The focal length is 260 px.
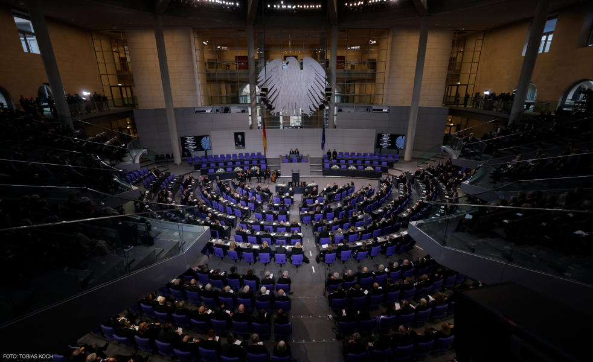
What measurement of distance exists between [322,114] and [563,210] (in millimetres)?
22207

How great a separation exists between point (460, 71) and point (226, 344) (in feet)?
105

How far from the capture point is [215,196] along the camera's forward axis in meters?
15.3

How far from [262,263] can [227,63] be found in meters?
20.9

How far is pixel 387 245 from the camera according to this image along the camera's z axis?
410 inches

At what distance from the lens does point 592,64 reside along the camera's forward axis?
50.2ft

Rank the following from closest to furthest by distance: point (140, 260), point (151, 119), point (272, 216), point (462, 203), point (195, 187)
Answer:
point (140, 260) < point (462, 203) < point (272, 216) < point (195, 187) < point (151, 119)

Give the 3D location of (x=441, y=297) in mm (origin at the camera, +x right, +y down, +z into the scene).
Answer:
(4316, 3487, 7715)

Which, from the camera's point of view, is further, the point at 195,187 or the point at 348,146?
the point at 348,146

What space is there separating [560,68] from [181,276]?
84.6 ft

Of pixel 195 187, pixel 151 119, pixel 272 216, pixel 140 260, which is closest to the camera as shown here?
pixel 140 260

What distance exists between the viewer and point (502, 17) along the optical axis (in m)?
19.8

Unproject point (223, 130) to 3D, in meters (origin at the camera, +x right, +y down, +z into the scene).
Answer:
(-6.63, -4.55, 23.34)

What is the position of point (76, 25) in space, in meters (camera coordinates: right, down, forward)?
(-18.58, -13.16, 21.88)

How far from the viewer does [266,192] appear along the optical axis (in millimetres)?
16172

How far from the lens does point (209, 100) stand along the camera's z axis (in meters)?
25.6

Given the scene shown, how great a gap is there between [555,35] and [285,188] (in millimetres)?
21054

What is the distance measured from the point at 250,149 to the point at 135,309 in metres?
17.3

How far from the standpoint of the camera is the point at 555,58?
58.0 ft

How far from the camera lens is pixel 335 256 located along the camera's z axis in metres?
10.1

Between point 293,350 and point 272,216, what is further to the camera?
point 272,216

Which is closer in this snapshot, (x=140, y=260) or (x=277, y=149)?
(x=140, y=260)

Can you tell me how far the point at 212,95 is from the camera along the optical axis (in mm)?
25516
